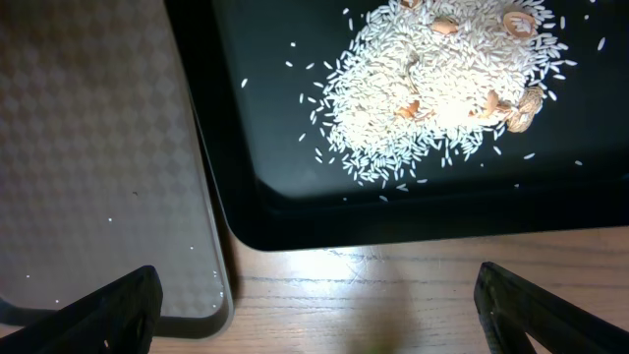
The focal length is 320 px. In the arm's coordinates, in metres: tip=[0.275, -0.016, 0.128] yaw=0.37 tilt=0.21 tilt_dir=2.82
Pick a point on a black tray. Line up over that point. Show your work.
Black tray: at (286, 210)
Going straight down, the gripper lands at: (343, 168)
Offset right in the picture ≈ -0.043 m
Offset up in the picture ≈ -0.037 m
Picture right, in the arm's axes = (cos(yaw), sin(yaw)) = (cos(0.37), sin(0.37)) = (0.932, 0.362)
Picture up, in the arm's axes = (-sin(yaw), cos(yaw)) = (-0.362, 0.932)
Move = offset right × picture right + offset up × picture up = -0.043 × (0.932, 0.362) + (-0.037) × (-0.362, 0.932) = (-0.027, -0.050) m
Goal = tip + move = (0.275, -0.016) + (-0.027, -0.050) = (0.248, -0.066) m
Length of the move = √((-0.027)² + (-0.050)²) = 0.057 m
Lined up before the move (within 0.02 m)? 0.057 ≥ 0.02, so no
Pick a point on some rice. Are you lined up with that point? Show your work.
Rice: at (442, 89)
Going straight down, the gripper lands at: (343, 168)
Offset right in the picture ≈ 0.058 m
Offset up in the picture ≈ 0.055 m
Picture right, in the arm's axes = (cos(yaw), sin(yaw)) = (cos(0.37), sin(0.37)) = (0.932, 0.362)
Picture up, in the arm's axes = (-sin(yaw), cos(yaw)) = (-0.362, 0.932)
Move = offset right × picture right + offset up × picture up = 0.058 × (0.932, 0.362) + 0.055 × (-0.362, 0.932) = (0.034, 0.072) m
Goal = tip + move = (0.275, -0.016) + (0.034, 0.072) = (0.309, 0.056) m
Length of the move = √(0.034² + 0.072²) = 0.080 m
Lined up (within 0.02 m)? 0.080 ≥ 0.02, so no
